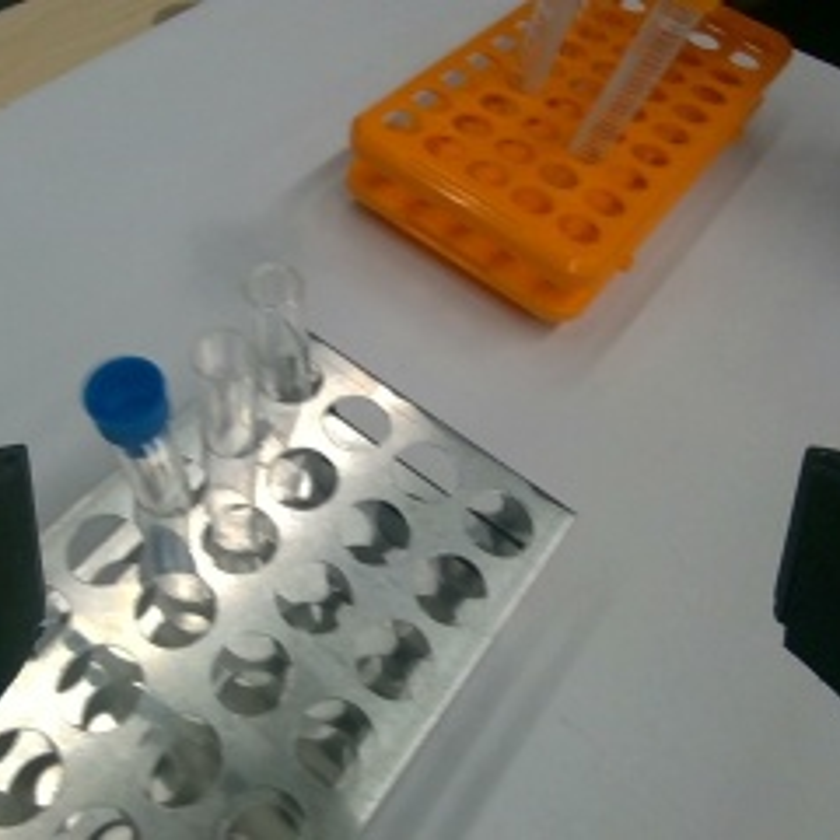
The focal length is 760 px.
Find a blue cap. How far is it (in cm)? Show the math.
Pixel: (124, 397)
Edges: (126, 358), (126, 449)
Span in pixels = 449 - 358 = 91 px
Actual span: about 1.8 cm
Distance from the camera = focal length * actual span / span in pixels = 760 * 1.8 / 91 = 15.0 cm
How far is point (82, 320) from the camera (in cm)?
30.9
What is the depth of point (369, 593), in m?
0.18
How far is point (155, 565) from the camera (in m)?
0.18
